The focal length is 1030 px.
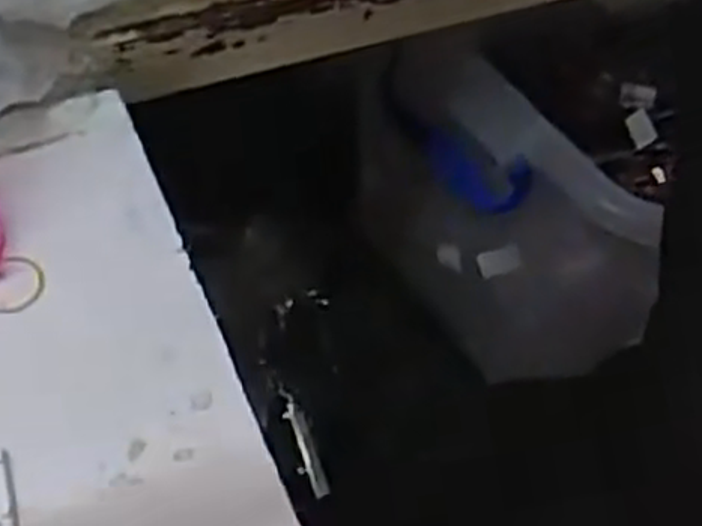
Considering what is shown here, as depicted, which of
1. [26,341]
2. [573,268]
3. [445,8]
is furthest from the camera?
[573,268]

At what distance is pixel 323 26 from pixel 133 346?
233mm

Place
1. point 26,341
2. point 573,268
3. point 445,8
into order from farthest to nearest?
point 573,268 > point 445,8 > point 26,341

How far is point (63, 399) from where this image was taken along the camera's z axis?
0.404 m

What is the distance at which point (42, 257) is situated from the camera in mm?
442

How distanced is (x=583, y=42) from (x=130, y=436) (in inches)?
26.02

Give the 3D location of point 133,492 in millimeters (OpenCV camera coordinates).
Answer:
(-83, 87, 382)

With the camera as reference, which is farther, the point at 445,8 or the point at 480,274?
the point at 480,274

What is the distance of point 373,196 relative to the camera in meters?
0.961

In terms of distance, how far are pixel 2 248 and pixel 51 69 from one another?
104 mm

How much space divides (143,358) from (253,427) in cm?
5.7

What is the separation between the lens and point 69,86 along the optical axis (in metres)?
0.496

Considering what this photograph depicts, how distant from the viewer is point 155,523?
376 millimetres

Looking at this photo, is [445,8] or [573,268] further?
[573,268]

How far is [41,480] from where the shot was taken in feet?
1.242

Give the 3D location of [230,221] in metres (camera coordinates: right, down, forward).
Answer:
(-0.112, -0.038, 0.940)

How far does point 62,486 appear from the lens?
0.380 metres

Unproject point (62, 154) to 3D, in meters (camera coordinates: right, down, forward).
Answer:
(-0.138, -0.052, 0.480)

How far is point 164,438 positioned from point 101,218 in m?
0.116

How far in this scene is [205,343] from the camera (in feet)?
1.390

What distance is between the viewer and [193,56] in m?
0.546

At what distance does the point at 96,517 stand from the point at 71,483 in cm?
1.7
